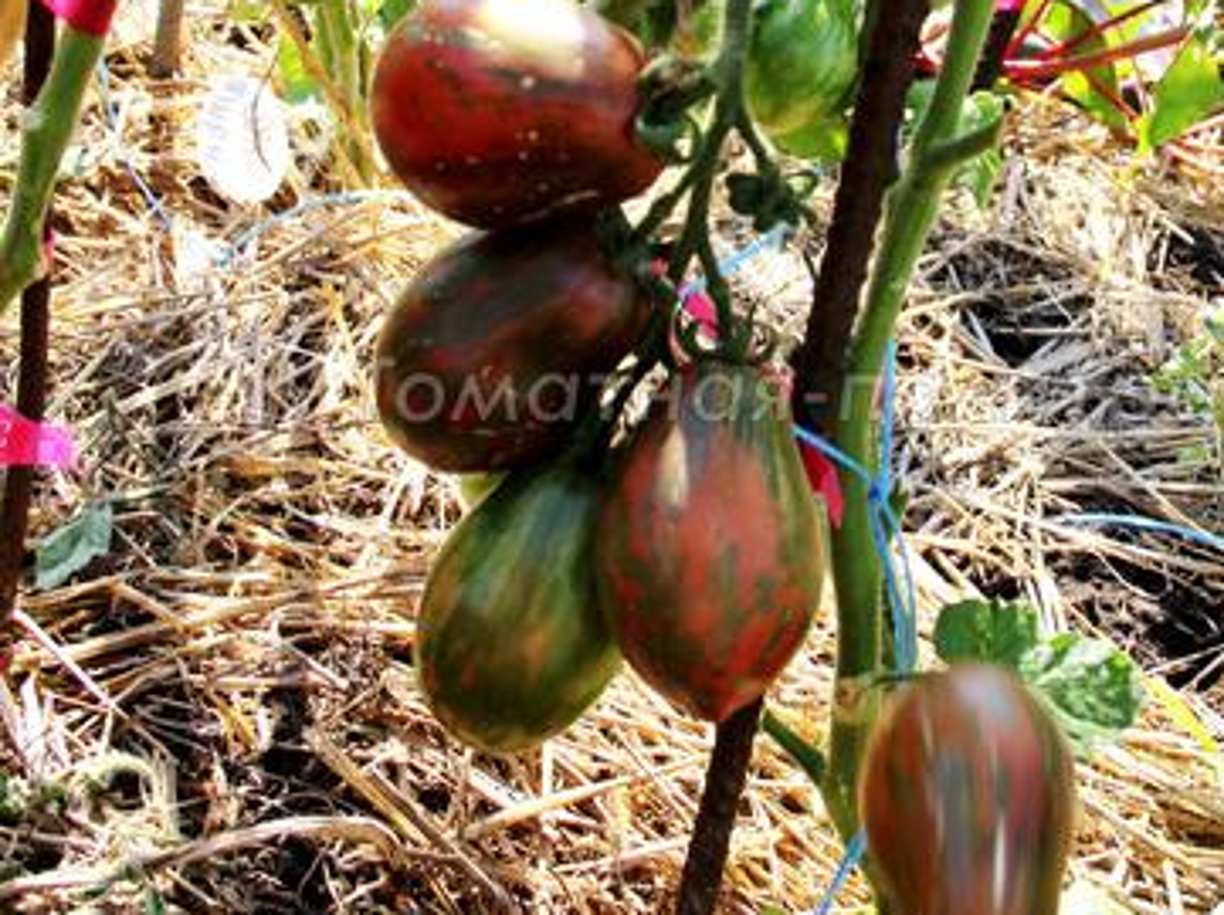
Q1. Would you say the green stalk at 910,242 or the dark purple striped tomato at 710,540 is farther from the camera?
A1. The green stalk

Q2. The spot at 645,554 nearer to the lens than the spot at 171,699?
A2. Yep

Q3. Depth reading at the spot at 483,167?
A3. 22.3in

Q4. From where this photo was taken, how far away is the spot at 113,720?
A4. 32.0in

